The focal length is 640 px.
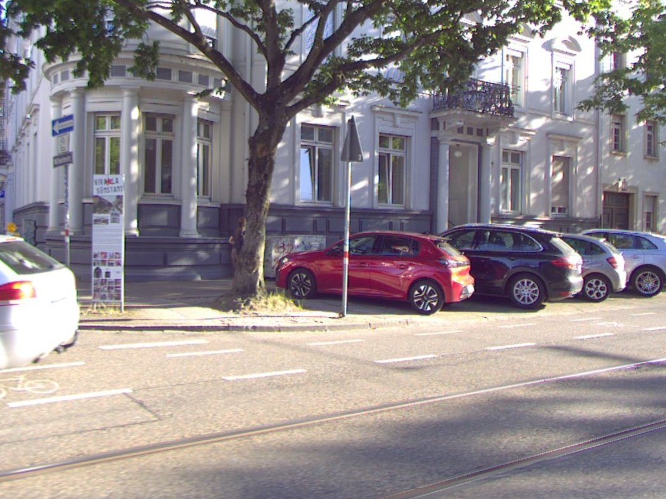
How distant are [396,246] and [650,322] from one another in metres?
4.44

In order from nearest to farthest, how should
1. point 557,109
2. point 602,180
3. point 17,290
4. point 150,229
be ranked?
point 17,290
point 150,229
point 557,109
point 602,180

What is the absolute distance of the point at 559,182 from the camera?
24984mm

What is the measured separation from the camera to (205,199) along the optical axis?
1646cm

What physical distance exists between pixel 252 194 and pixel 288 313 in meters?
2.45

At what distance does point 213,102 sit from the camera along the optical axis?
1667cm

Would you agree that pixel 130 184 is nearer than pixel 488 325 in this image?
No

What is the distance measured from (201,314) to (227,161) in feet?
26.5

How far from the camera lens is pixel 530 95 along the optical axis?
23574 mm

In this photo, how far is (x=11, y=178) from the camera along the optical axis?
104 ft

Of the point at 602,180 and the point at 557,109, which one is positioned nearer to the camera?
the point at 557,109

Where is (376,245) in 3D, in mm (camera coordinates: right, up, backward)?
(828, 73, -12529)

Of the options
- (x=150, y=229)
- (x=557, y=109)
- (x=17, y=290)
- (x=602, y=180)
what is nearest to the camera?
(x=17, y=290)

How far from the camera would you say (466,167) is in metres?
21.9

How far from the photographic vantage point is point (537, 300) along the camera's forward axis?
45.2ft

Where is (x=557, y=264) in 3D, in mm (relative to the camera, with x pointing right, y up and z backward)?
(4615, -288, -13478)

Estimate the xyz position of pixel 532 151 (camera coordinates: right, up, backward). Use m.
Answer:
(7.28, 3.49, -23.73)

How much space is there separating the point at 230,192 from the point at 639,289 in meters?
11.1

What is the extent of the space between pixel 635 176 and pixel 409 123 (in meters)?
13.3

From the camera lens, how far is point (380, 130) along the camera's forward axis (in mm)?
22486

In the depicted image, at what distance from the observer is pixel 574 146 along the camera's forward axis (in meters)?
25.3

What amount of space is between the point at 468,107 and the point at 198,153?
8665 mm

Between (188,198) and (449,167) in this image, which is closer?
(188,198)
